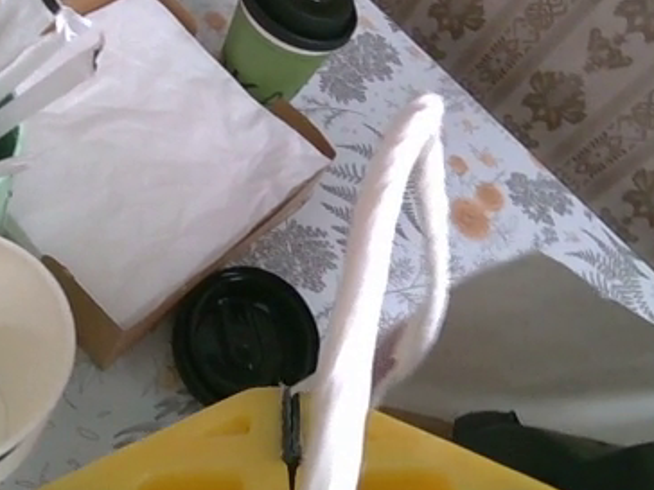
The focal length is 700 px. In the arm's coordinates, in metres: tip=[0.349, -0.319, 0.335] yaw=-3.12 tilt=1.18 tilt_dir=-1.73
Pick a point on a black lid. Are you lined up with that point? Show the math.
Black lid: pixel (245, 334)
Spot straight below the gripper: below the picture
Error right in the picture ≈ 0.093 m
Error up in the picture ≈ 0.163 m
Picture right, in the arm's axes = (cos(yaw), sin(yaw)) = (cos(-3.12), sin(-3.12)) = (-1.000, -0.022)
Picture up, in the arm's axes = (-sin(yaw), cos(yaw)) = (0.022, -1.000)
Move = error right × picture right + error up × picture up = 0.093 × (-1.000, -0.022) + 0.163 × (0.022, -1.000) = (-0.089, -0.165) m
Target = tip + move = (0.349, -0.319) + (-0.089, -0.165) = (0.260, -0.484) m
Distance to move = √((-0.089)² + (-0.165)²) = 0.187 m
Lined up (within 0.02 m)? 0.187 ≥ 0.02, so no
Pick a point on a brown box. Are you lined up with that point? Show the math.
Brown box: pixel (105, 340)
Spot straight below the gripper: below the picture
Error right in the picture ≈ 0.007 m
Error up in the picture ≈ 0.138 m
Picture right, in the arm's axes = (cos(yaw), sin(yaw)) = (cos(-3.12), sin(-3.12)) = (-1.000, -0.022)
Picture up, in the arm's axes = (-sin(yaw), cos(yaw)) = (0.022, -1.000)
Move = error right × picture right + error up × picture up = 0.007 × (-1.000, -0.022) + 0.138 × (0.022, -1.000) = (-0.004, -0.138) m
Target = tip + move = (0.349, -0.319) + (-0.004, -0.138) = (0.345, -0.457) m
Distance to move = √((-0.004)² + (-0.138)²) = 0.138 m
Lined up (within 0.02 m)? 0.138 ≥ 0.02, so no
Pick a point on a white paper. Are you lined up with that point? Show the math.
White paper: pixel (157, 167)
Spot straight below the gripper: below the picture
Error right in the picture ≈ 0.021 m
Error up in the picture ≈ 0.255 m
Picture right, in the arm's axes = (cos(yaw), sin(yaw)) = (cos(-3.12), sin(-3.12)) = (-1.000, -0.022)
Picture up, in the arm's axes = (-sin(yaw), cos(yaw)) = (0.022, -1.000)
Move = error right × picture right + error up × picture up = 0.021 × (-1.000, -0.022) + 0.255 × (0.022, -1.000) = (-0.015, -0.255) m
Target = tip + move = (0.349, -0.319) + (-0.015, -0.255) = (0.334, -0.574) m
Distance to move = √((-0.015)² + (-0.255)²) = 0.255 m
Lined up (within 0.02 m)? 0.255 ≥ 0.02, so no
